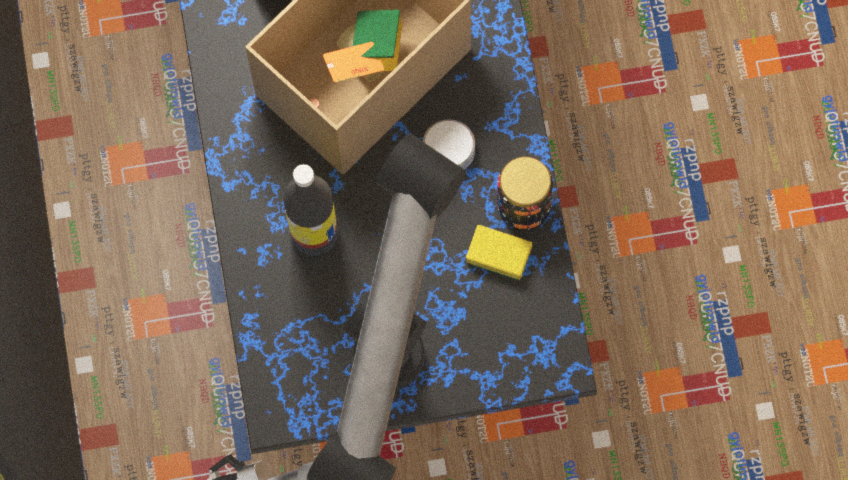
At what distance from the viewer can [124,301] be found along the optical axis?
5693 millimetres

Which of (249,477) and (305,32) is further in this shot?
(305,32)

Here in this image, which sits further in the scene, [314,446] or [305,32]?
[314,446]

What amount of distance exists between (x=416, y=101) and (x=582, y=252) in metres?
0.973

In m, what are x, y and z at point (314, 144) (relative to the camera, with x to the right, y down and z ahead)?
(-0.177, -0.154, 4.780)

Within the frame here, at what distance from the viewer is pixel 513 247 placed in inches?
185.75

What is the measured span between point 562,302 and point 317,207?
0.444 meters

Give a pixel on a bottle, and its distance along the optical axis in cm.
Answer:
(310, 212), 455.9 cm

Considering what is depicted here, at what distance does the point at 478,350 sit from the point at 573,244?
104.3 centimetres

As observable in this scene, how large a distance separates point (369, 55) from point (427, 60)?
0.094m

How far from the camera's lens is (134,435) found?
561.5 cm

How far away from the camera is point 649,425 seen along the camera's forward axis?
18.379ft

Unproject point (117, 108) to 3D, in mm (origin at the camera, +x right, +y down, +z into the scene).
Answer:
(-601, -258, 5809)

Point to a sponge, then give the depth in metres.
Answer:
[499, 252], 4.716 metres

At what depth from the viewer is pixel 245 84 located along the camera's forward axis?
15.879 ft

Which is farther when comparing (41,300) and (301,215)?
(41,300)

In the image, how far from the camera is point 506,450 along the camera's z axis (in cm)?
559.3

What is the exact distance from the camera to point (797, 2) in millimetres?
5849

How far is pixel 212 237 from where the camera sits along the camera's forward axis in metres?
5.728
